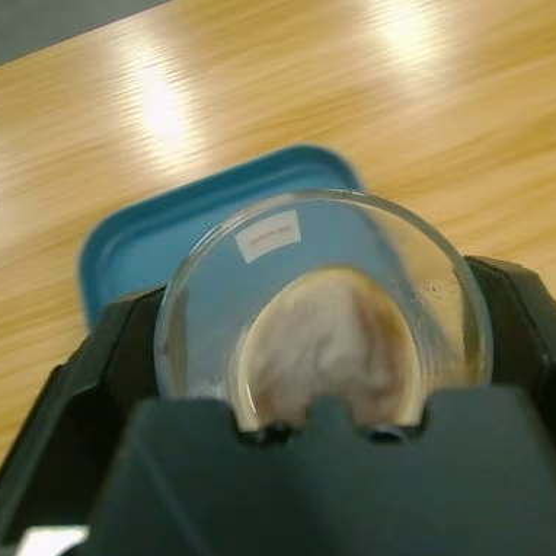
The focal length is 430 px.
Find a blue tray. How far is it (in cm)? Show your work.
Pixel: (133, 253)
Edge pixels: (80, 280), (333, 153)
Apparent size = √((333 - 80)² + (280 - 153)²) = 283 px
Physical size ≈ 16.4 cm
Distance = focal length · physical size / apparent size = 430 · 16.4 / 283 = 24.9 cm
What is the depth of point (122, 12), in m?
1.410
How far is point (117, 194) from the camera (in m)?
0.271
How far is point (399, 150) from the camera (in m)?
0.256
